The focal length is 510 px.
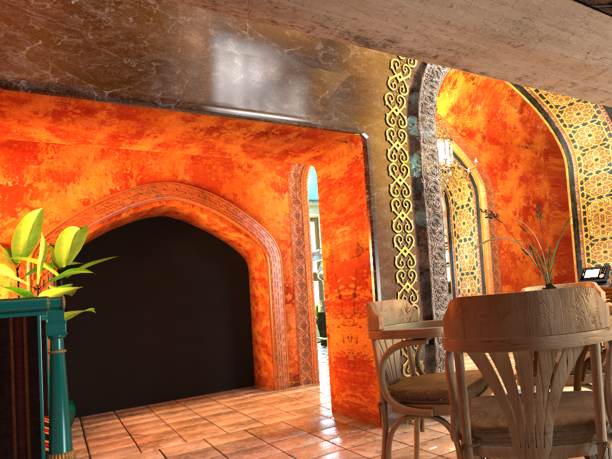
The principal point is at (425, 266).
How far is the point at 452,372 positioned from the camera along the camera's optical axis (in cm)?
208

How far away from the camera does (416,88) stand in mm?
5150

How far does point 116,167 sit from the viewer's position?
632 centimetres

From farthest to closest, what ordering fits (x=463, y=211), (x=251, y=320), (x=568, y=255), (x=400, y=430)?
(x=568, y=255)
(x=463, y=211)
(x=251, y=320)
(x=400, y=430)

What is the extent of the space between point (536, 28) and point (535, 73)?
476 mm

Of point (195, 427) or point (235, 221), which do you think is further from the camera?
point (235, 221)

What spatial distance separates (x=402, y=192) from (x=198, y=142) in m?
1.89

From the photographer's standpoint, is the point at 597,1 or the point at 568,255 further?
the point at 568,255

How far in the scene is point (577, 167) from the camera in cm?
808

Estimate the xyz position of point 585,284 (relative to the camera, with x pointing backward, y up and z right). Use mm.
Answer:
(-3824, -141, 1179)

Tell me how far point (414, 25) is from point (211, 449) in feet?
12.6

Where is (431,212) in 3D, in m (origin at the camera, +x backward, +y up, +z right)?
(-5.01, 0.53, 0.02)

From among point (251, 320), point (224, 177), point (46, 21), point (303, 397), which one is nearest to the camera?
point (46, 21)

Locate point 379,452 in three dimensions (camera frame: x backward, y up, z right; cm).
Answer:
(-393, -144, -35)

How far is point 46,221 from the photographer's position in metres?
5.87

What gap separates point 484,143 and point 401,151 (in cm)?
548

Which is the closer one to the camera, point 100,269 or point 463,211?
point 100,269

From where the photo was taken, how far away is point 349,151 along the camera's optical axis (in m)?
4.97

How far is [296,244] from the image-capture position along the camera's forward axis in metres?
7.60

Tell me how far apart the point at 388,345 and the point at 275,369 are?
177 inches

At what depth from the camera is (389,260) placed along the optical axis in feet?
15.7

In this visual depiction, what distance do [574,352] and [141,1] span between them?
3.95 metres

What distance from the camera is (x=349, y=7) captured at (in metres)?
2.21
